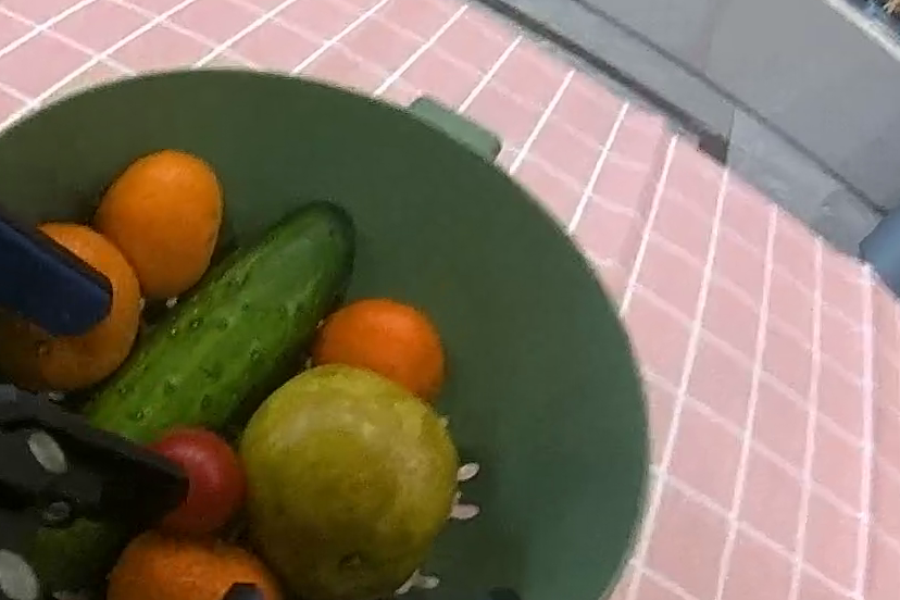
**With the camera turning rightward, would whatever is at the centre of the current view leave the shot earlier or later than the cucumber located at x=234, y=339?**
later

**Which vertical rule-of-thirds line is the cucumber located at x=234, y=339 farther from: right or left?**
right

